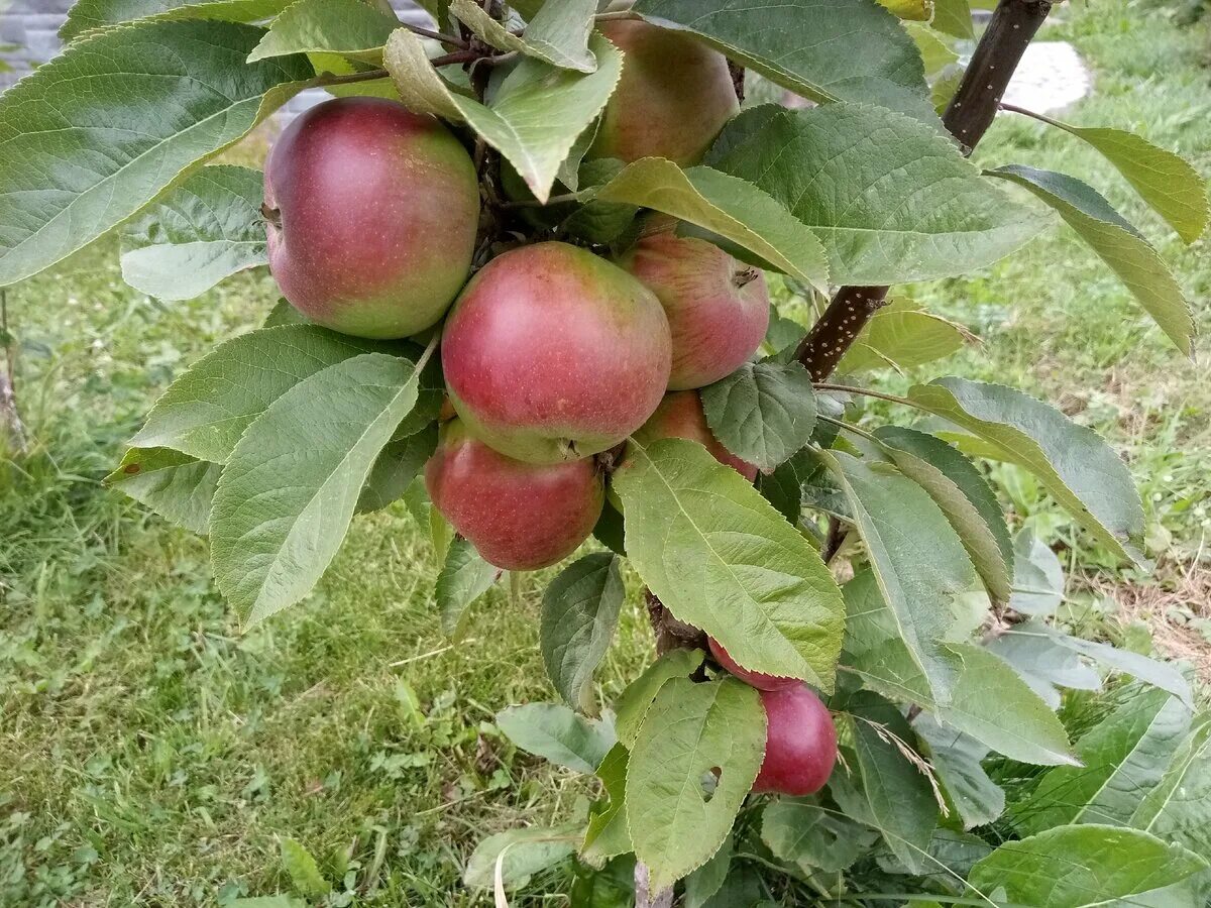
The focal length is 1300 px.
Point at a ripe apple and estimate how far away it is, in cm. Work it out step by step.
Position in the image: (370, 216)
Edges: (351, 97), (390, 337)
Span in the image = sqrt((390 - 351)**2 + (337 - 97)**2) = 243 px
True span ~ 7.3 cm
Depth = focal length * true span / span in the image = 1300 * 7.3 / 243 = 39.1 cm
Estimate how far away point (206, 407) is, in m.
0.417
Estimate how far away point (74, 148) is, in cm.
36.4
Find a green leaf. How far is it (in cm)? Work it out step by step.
Position in the image: (876, 192)
Edges: (723, 131), (1021, 244)
Span in the image = sqrt((1021 - 723)**2 + (244 - 131)**2) = 319 px
True span ~ 9.8 cm
Depth = focal length * true span / span in the image = 1300 * 9.8 / 319 = 39.9 cm
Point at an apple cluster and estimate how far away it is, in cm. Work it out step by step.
Position in the image: (537, 317)
Edges: (379, 99), (834, 753)
Span in the image = sqrt((834 - 379)**2 + (753 - 99)**2) = 797 px
True span ~ 24.8 cm
Depth = focal length * true span / span in the image = 1300 * 24.8 / 797 = 40.5 cm
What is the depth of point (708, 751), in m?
0.527
